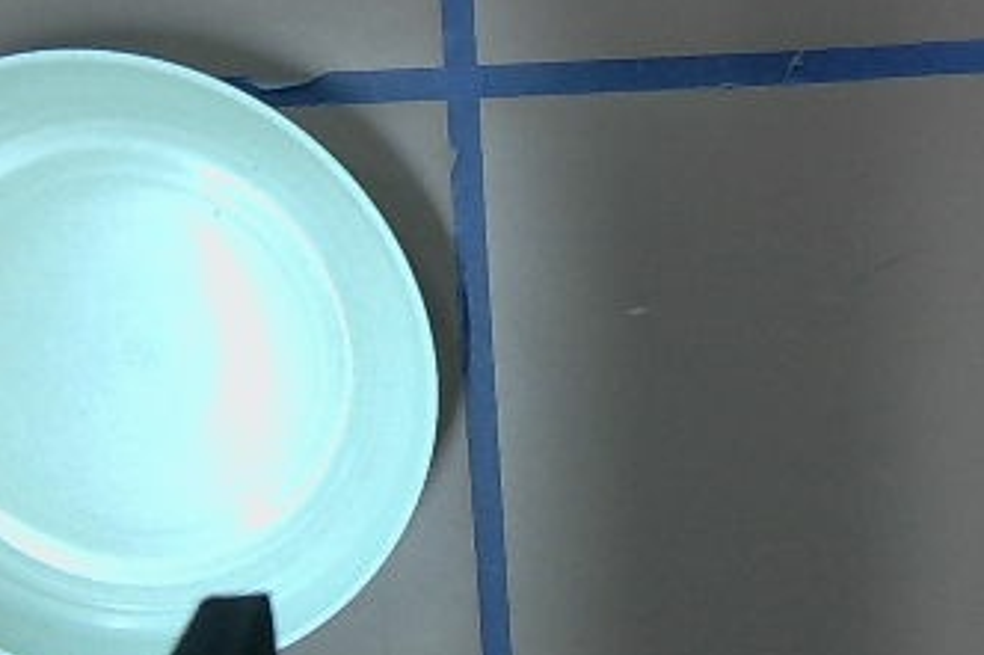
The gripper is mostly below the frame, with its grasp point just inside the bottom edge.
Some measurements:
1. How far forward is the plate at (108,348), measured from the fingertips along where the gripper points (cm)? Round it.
roughly 26 cm
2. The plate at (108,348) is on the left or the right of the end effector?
left
